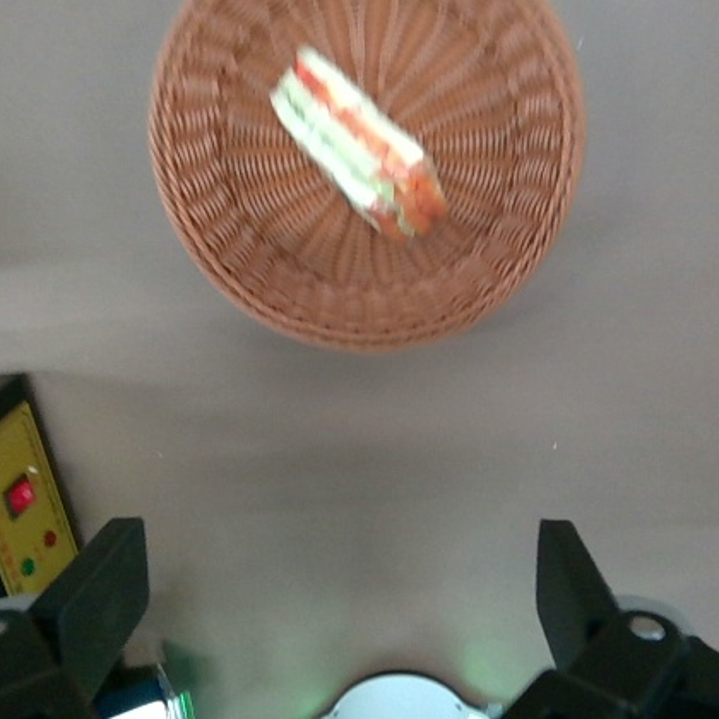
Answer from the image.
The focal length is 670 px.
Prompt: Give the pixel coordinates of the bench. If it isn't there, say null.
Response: null

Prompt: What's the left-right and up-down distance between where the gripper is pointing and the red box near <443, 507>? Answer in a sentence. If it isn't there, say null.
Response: null

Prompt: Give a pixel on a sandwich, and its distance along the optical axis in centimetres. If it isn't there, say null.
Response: <358, 142>, 39.5 cm

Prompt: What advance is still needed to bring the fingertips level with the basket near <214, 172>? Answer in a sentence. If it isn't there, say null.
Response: In the pointing direction, the distance still to close between the jaws and the basket near <214, 172> is 34.6 cm.

